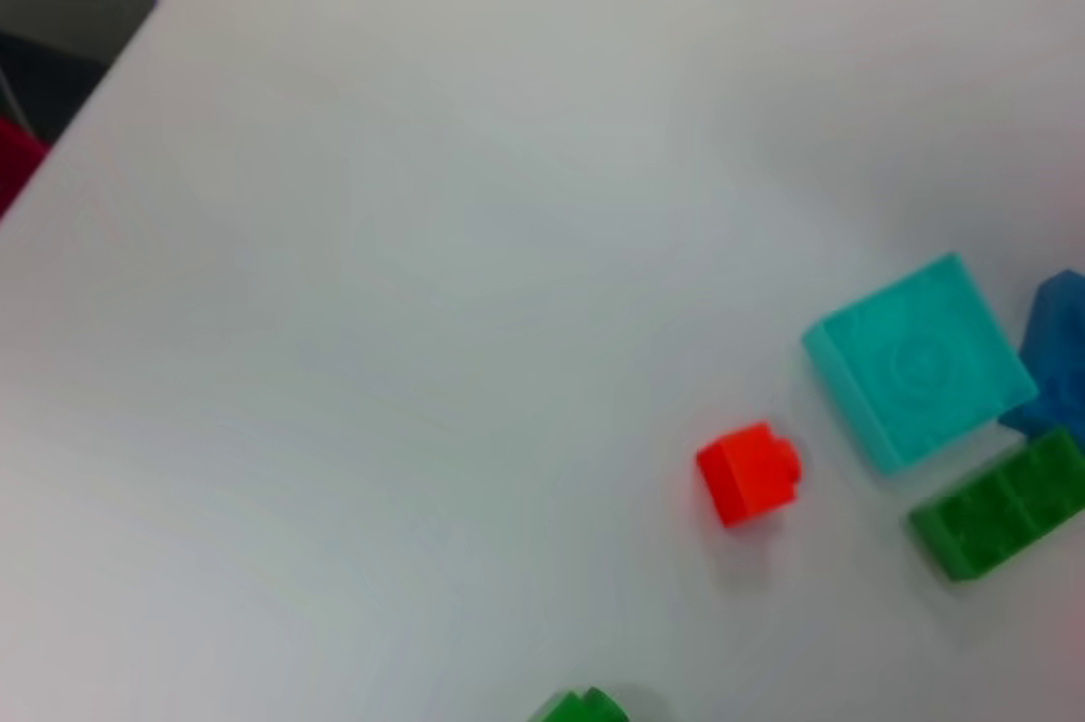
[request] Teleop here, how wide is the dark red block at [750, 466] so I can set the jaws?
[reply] Close to 1.7 cm.
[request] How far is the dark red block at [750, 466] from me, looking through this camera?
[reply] Roughly 21.5 cm.
